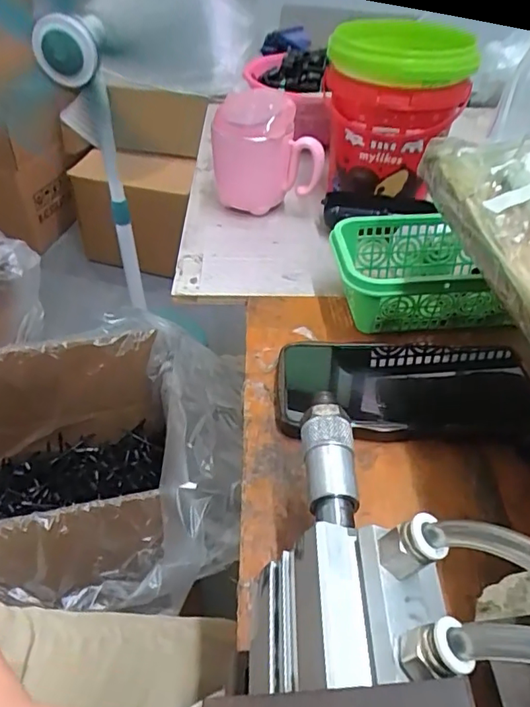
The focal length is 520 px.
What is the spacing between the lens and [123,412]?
0.882 m

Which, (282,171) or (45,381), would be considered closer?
(282,171)

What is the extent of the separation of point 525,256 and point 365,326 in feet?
0.528

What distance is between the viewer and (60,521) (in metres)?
0.562

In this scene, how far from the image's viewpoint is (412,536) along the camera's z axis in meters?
0.165

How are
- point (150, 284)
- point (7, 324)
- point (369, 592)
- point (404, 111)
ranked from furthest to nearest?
point (150, 284) > point (7, 324) > point (404, 111) > point (369, 592)

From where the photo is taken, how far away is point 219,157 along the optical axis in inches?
21.00

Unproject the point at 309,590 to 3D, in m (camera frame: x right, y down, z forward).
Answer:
(0.015, 0.080, 0.178)

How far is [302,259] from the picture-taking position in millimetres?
472

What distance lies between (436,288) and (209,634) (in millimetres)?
336

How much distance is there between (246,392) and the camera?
355mm

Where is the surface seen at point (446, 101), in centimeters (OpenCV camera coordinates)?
(16.0, -22.2, 46.2)

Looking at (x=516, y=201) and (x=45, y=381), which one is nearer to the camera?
(x=516, y=201)

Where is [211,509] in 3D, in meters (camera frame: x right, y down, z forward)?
(-0.059, 0.174, 0.584)

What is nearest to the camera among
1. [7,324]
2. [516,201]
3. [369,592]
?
[369,592]

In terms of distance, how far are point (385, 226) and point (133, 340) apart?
491mm

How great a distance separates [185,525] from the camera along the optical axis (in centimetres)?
52.4

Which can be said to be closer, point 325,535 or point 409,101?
point 325,535

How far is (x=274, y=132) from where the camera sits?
19.10 inches

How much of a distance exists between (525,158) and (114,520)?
52.4 cm

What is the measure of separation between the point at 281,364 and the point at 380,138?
245 mm

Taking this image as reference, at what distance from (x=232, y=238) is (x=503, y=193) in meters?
0.286

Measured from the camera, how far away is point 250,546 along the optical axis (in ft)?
0.903
